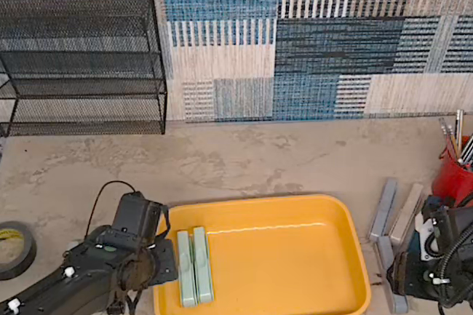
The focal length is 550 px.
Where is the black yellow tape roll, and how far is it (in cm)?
(3, 252), 103.1 cm
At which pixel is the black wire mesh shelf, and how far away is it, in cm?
(47, 52), 111.0 cm
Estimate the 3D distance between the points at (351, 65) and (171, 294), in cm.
60.5
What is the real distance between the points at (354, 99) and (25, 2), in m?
0.70
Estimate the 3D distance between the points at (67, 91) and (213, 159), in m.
0.35
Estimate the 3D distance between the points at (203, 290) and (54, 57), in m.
0.57
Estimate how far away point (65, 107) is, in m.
1.22
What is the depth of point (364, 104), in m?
1.25
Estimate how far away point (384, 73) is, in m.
1.18
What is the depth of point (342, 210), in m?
1.00
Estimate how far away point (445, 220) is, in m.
0.75
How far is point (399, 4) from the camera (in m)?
1.06
